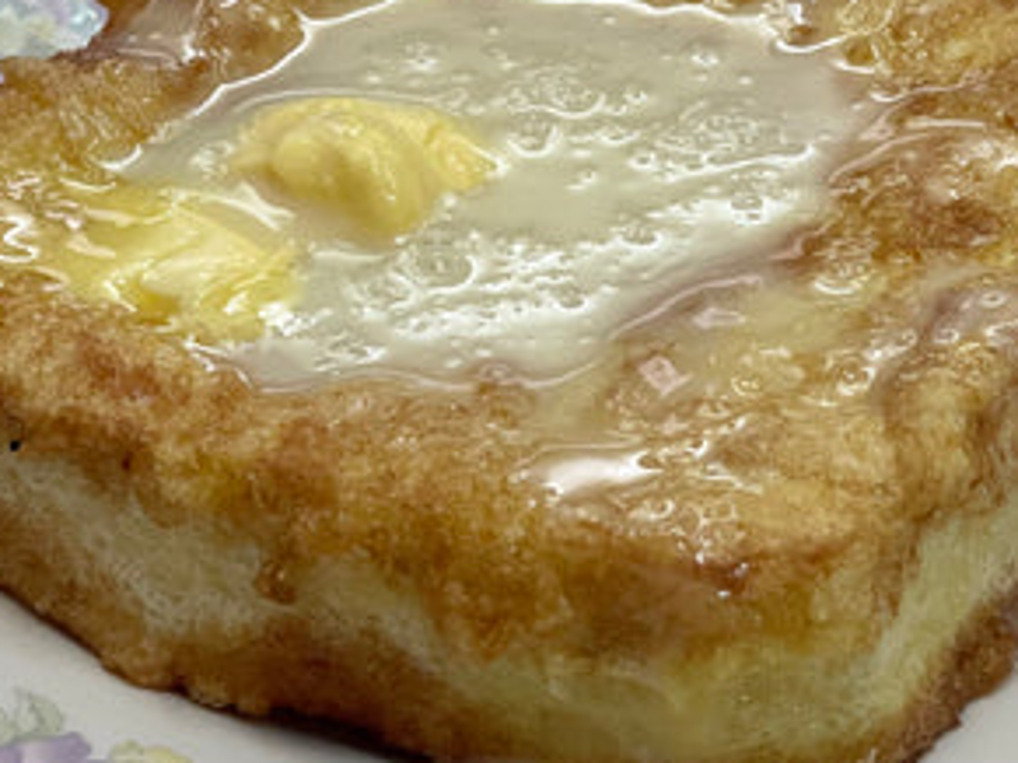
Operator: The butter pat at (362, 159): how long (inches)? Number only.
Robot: 1.0
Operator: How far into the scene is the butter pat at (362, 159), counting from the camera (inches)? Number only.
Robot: 16.8
